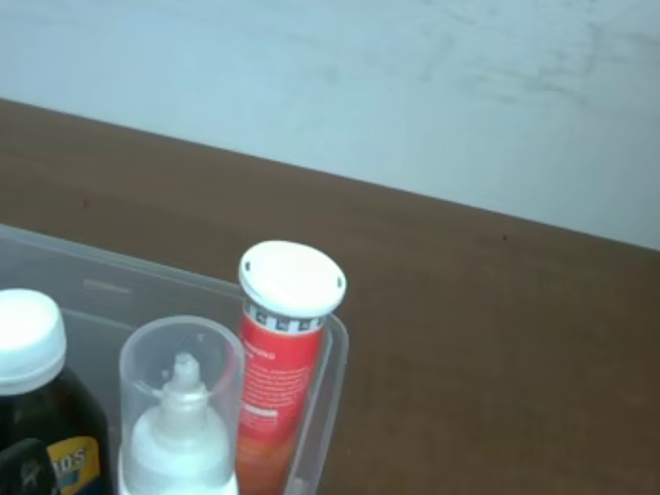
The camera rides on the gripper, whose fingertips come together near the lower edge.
So is the black bottle at (29, 399) left of the fingers, or right of them? Answer: left
Camera-to-black bottle at (29, 399) range? Answer: roughly 19.8 cm
